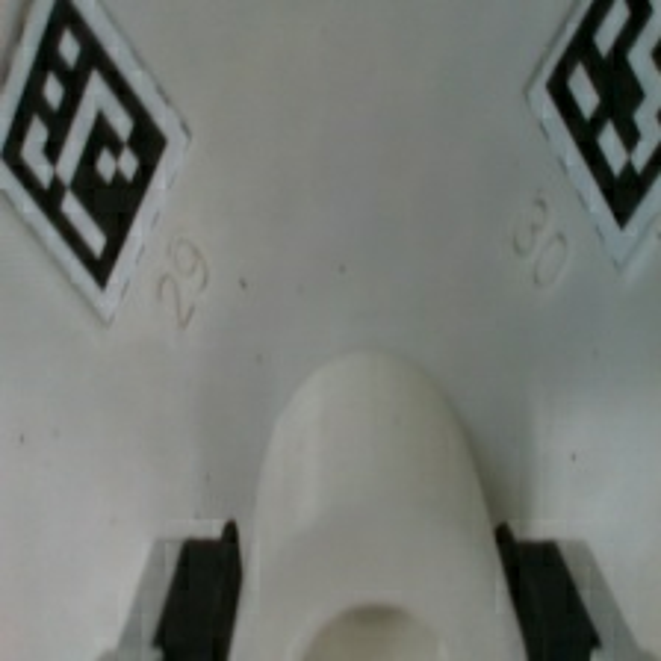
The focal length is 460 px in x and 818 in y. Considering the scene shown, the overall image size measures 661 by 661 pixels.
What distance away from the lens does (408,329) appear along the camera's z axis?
0.083 meters

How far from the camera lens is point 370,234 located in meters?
0.080

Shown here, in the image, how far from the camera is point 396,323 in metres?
0.083
